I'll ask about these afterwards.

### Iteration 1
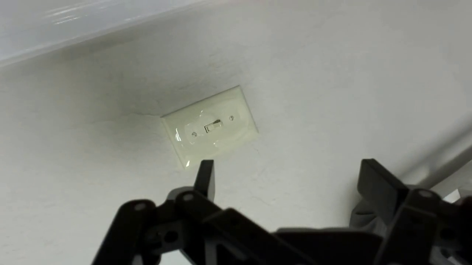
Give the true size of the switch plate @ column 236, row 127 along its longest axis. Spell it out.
One hundred twenty-three millimetres


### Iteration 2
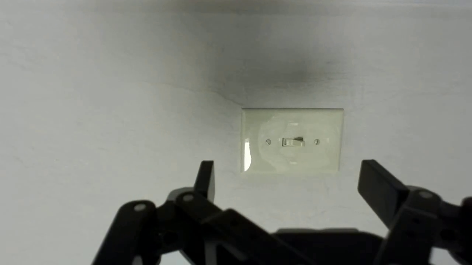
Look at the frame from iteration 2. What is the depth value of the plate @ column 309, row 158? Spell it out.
Three hundred thirty-three millimetres

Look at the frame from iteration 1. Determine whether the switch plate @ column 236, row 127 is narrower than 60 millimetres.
No

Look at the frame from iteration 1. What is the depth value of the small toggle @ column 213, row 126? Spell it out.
Three hundred eighty-nine millimetres

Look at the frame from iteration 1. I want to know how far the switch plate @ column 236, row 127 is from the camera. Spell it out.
Four hundred one millimetres

